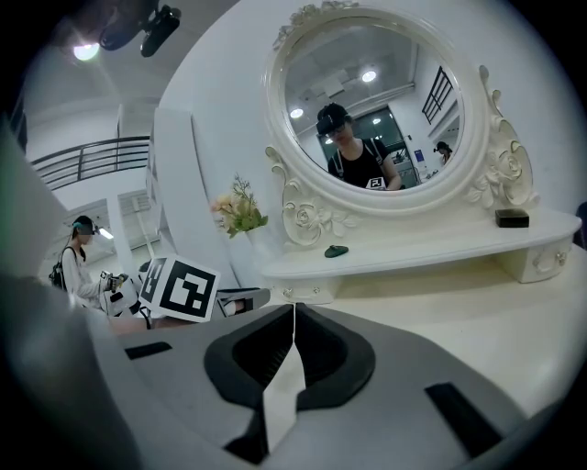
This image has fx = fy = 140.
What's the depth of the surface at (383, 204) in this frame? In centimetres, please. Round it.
25 centimetres
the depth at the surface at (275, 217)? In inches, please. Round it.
19 inches
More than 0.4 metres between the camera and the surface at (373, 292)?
No
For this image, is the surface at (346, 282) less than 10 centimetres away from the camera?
No
